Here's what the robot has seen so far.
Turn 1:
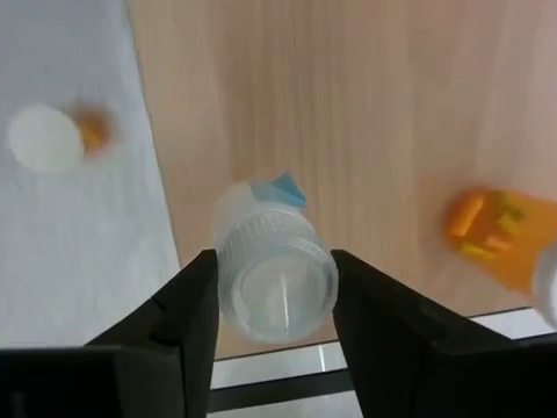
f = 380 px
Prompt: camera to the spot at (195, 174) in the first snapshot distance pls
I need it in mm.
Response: 169

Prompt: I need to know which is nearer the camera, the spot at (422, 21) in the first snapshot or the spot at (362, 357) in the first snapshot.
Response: spot at (362, 357) in the first snapshot

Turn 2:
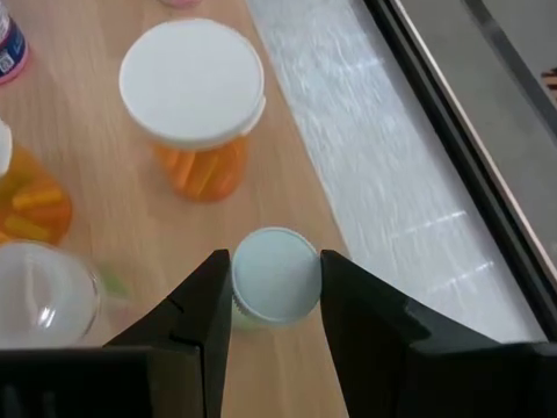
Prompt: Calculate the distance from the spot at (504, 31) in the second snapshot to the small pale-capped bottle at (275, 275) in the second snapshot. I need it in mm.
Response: 1933

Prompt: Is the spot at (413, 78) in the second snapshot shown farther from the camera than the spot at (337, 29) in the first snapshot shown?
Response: Yes

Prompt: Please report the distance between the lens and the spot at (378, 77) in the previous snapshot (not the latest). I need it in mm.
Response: 171

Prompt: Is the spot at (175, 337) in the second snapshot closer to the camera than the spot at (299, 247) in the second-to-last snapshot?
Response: Yes

